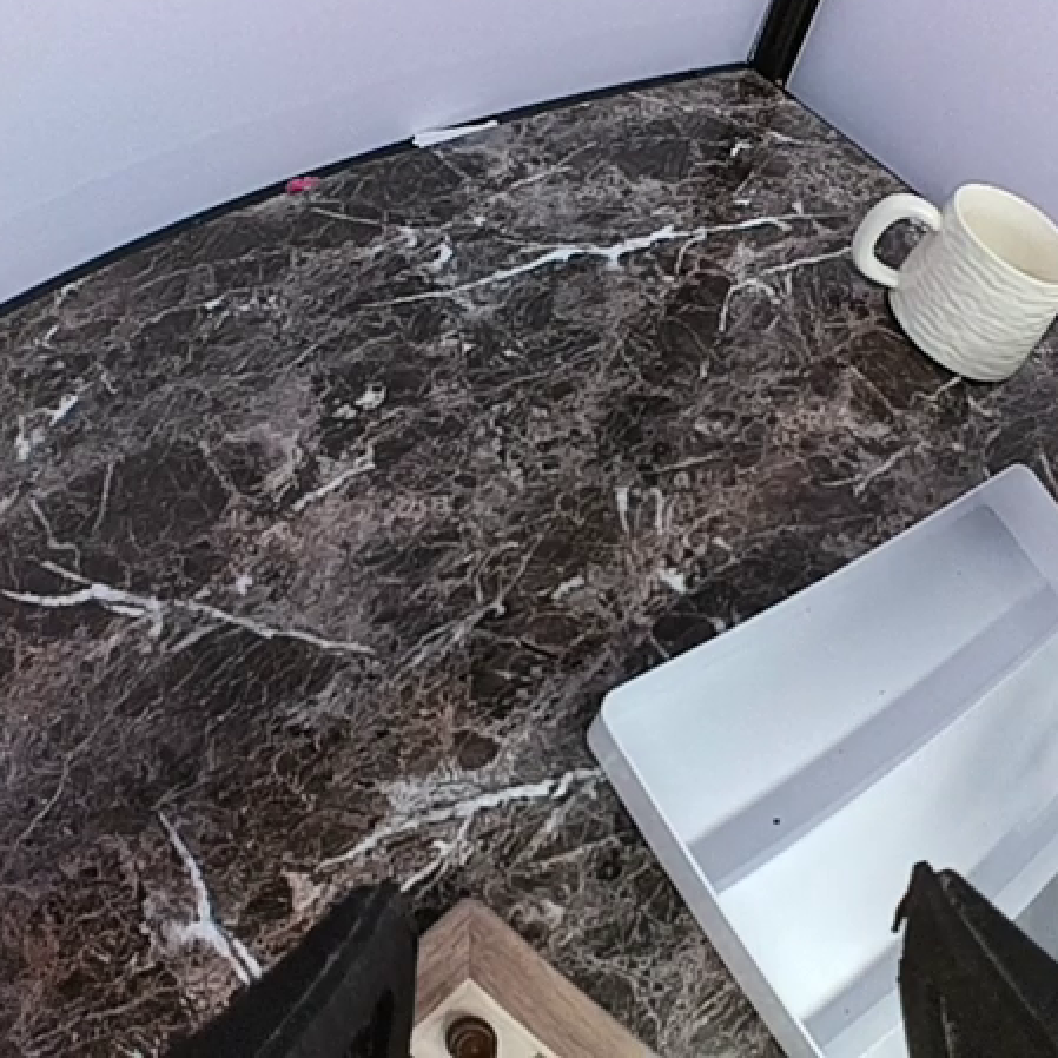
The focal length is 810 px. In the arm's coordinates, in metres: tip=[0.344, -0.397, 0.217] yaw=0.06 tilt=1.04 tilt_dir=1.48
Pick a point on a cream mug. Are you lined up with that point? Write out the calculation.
Cream mug: pixel (981, 286)
Going straight down, the gripper lands at: (523, 959)
Error right in the picture: about 0.227 m
Error up in the picture: about 0.326 m
Picture right, in the arm's axes = (cos(yaw), sin(yaw)) = (cos(0.06), sin(0.06)) = (0.998, 0.060)
Picture up, in the arm's axes = (-sin(yaw), cos(yaw)) = (-0.060, 0.998)
Move = error right * picture right + error up * picture up = 0.227 * (0.998, 0.060) + 0.326 * (-0.060, 0.998) = (0.207, 0.339) m
Target = tip + move = (0.344, -0.397) + (0.207, 0.339) = (0.551, -0.058) m
Length of the move = sqrt(0.207^2 + 0.339^2) = 0.397 m
Lined up (within 0.02 m)? 0.397 >= 0.02, so no
